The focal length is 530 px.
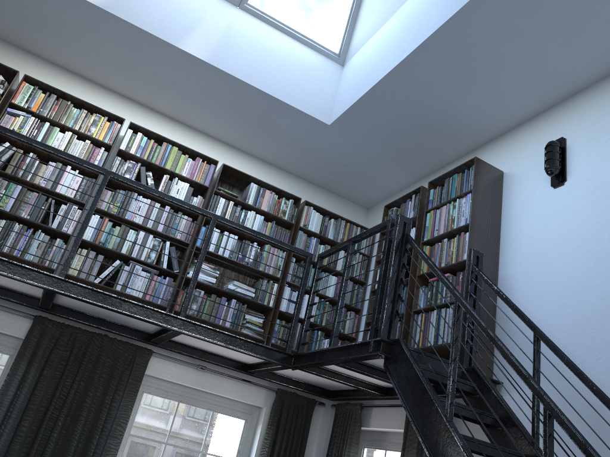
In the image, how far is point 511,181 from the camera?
4012mm

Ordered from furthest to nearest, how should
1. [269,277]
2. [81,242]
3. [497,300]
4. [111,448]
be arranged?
[269,277] → [81,242] → [111,448] → [497,300]

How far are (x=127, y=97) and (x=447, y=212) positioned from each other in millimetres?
3145

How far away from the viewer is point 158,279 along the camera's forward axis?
14.3ft

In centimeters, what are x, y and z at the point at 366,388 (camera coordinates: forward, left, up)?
(416, -49, -143)

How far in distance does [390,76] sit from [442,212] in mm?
1134

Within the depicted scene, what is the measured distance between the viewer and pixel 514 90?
152 inches

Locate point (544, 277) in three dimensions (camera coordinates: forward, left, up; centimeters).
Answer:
(337, -153, -45)

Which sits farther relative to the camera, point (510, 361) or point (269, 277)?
point (269, 277)

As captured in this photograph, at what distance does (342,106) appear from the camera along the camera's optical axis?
4597 mm

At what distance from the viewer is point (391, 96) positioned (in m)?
4.22

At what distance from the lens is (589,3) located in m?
3.12

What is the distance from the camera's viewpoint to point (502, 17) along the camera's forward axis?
334 centimetres

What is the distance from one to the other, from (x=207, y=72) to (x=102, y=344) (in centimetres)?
236

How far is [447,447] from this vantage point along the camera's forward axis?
2381 mm

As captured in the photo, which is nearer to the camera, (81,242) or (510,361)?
(510,361)

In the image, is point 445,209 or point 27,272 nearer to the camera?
point 27,272

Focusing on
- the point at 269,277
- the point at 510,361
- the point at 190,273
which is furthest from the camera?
the point at 269,277

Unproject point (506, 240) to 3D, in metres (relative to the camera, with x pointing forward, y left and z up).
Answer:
(3.82, -1.45, -0.24)

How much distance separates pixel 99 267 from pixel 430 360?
111 inches

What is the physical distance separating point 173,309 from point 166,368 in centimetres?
54

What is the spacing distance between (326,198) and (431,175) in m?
1.22

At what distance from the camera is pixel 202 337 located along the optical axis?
3686 mm
